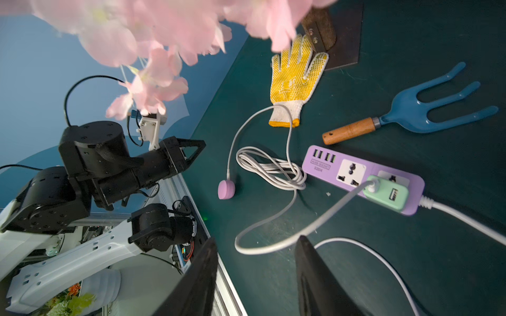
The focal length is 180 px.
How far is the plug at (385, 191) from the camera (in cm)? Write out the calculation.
Real span: about 2.8 cm
Endpoints: (380, 204), (390, 181)
Span in pixels = sqrt((390 - 380)^2 + (204 - 181)^2) = 25 px
Distance = focal length * real span / span in pixels = 180 * 2.8 / 25 = 20.2 cm
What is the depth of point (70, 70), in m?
0.439
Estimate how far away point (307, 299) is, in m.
0.072
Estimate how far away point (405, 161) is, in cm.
25.8
